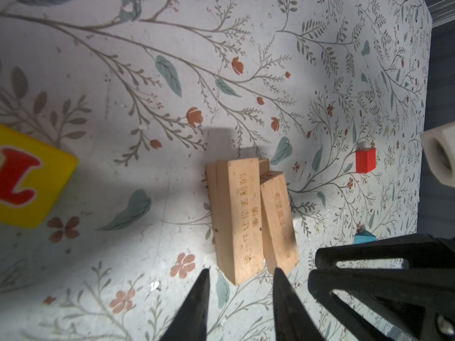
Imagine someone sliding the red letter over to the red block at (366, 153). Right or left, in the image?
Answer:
right
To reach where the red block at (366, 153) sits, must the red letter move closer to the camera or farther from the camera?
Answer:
farther
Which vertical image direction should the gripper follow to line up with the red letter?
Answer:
up
